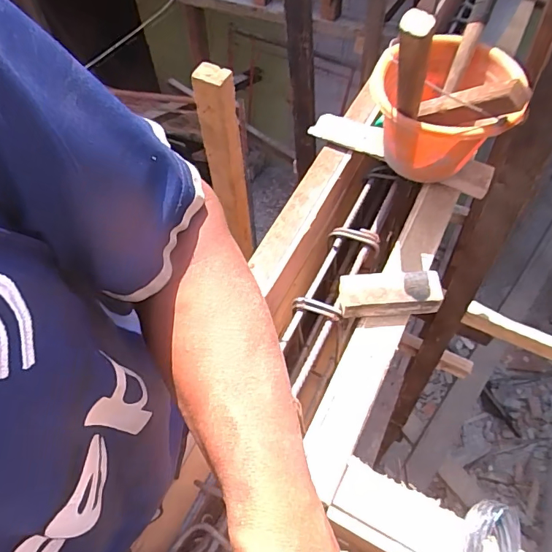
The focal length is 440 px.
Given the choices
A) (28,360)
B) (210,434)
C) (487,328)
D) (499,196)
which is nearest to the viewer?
(28,360)

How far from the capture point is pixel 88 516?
22.6 cm

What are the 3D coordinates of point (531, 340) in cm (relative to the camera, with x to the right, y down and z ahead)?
(60.6, 15.3, 105.2)

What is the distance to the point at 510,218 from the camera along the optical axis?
0.771 m

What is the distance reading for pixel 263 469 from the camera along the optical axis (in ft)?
0.686

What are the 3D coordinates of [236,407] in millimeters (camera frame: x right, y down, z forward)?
(-20, 67, 225)

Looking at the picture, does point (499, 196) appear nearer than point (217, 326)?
No

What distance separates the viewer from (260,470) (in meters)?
0.209

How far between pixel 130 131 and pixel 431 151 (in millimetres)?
613

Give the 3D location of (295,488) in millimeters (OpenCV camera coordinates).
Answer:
(9, 101, 211)

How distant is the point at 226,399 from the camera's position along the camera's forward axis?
227 millimetres

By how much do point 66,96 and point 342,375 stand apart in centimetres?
55.6

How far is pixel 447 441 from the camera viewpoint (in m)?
1.868

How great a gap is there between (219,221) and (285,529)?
0.173 metres

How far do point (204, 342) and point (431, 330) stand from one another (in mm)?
998

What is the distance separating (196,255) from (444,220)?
65.0 cm

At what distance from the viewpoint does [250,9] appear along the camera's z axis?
2457 mm

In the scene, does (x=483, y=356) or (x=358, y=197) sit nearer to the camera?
(x=358, y=197)

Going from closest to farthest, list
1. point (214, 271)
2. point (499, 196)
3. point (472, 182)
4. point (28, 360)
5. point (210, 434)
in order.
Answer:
point (28, 360) < point (210, 434) < point (214, 271) < point (499, 196) < point (472, 182)

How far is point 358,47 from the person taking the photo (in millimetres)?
1750

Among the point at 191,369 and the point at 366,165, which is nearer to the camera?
the point at 191,369

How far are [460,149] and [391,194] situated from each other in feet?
0.678

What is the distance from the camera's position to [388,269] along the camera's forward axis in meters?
0.710
